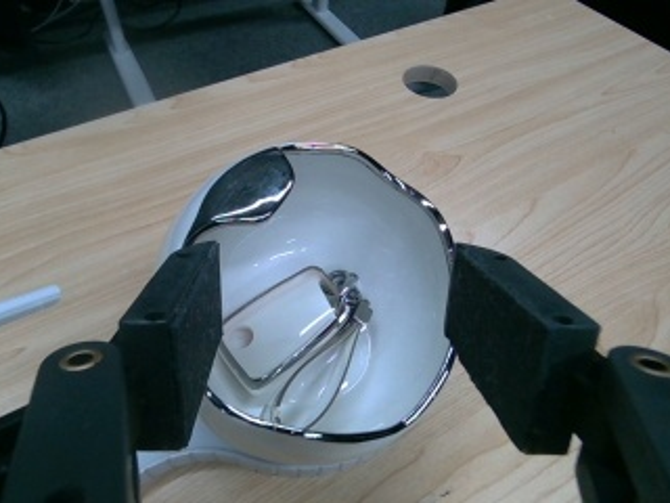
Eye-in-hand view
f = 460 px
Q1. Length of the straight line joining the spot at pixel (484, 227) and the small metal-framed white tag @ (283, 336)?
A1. around 17.5 centimetres

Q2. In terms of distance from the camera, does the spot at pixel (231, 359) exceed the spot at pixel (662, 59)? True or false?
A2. false

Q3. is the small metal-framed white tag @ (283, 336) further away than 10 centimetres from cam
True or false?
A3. true

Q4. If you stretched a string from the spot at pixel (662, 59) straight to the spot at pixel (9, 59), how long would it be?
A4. around 180.4 centimetres

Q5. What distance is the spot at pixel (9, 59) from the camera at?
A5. around 145.4 centimetres

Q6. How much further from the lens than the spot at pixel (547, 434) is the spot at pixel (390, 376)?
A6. around 14.2 centimetres

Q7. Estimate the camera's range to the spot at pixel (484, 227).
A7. around 32.7 centimetres

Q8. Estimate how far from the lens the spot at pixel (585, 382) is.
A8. around 7.2 centimetres

